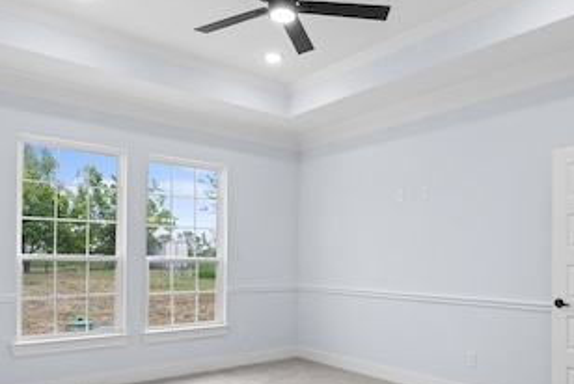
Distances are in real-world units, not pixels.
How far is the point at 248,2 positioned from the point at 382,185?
224 cm

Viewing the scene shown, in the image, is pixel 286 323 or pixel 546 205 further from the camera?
pixel 286 323

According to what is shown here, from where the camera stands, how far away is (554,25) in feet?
11.2

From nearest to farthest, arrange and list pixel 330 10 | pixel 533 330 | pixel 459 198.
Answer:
pixel 330 10, pixel 533 330, pixel 459 198

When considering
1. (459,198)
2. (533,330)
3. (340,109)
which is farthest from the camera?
(340,109)

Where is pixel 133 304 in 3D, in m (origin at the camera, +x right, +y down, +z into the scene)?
(-1.46, 1.11, 5.17)

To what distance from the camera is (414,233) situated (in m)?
4.95

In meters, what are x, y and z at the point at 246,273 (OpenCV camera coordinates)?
(-0.43, 0.95, 6.00)

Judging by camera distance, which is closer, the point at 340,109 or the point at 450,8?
the point at 450,8

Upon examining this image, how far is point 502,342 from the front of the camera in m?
4.04

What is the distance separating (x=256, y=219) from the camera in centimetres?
615

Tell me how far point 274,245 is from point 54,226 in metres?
2.36

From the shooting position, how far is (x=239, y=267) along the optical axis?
5947 mm

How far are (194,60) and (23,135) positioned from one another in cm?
159

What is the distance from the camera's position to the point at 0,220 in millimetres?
4609

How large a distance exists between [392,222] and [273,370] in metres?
2.03

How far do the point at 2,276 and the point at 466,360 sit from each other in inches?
156

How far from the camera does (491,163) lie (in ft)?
14.2

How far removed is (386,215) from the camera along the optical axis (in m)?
5.26

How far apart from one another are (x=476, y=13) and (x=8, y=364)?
4.63 m

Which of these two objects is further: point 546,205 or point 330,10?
point 546,205

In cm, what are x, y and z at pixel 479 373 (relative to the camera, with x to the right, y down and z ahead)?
(165, 155, 417)

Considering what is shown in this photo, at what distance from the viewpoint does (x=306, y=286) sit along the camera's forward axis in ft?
20.4
